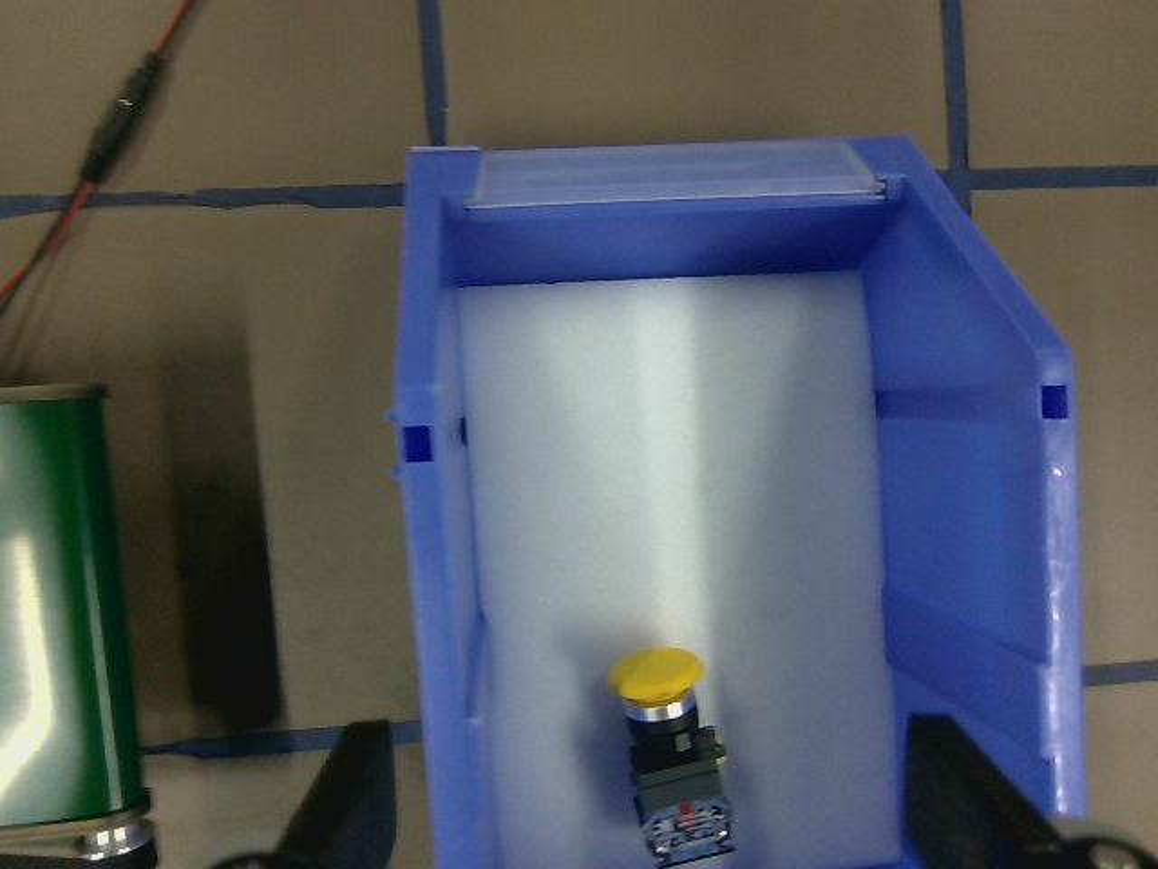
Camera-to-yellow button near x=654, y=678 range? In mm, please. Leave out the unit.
329

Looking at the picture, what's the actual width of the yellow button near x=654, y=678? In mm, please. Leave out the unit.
37

